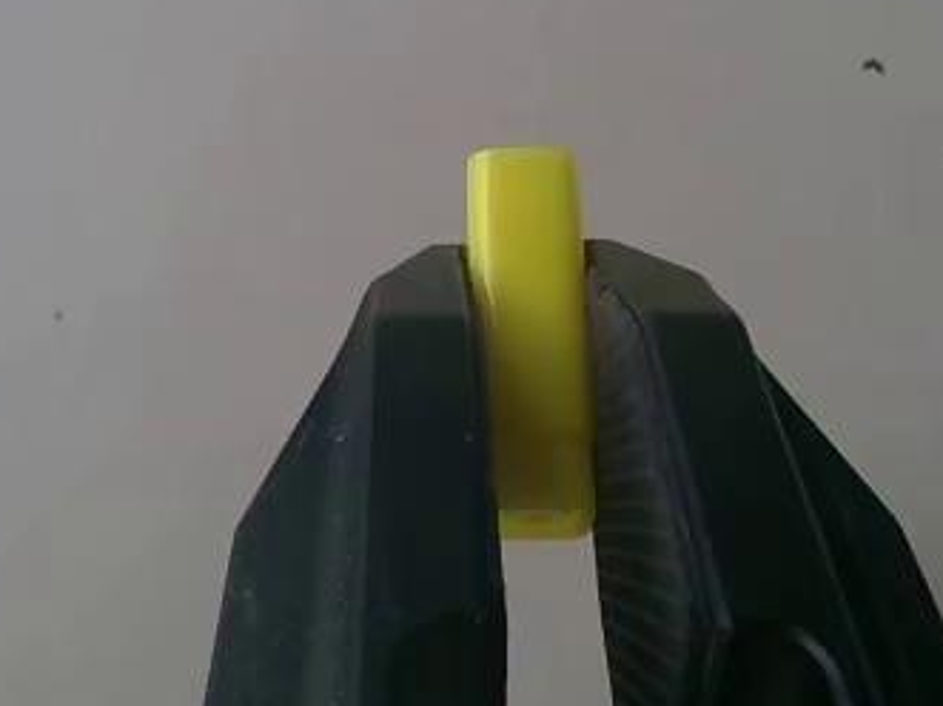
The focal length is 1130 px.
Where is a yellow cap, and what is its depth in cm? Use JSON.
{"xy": [525, 337], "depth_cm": 8.9}
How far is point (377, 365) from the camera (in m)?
0.073
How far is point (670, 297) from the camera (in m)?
0.079
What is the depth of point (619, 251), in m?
0.091
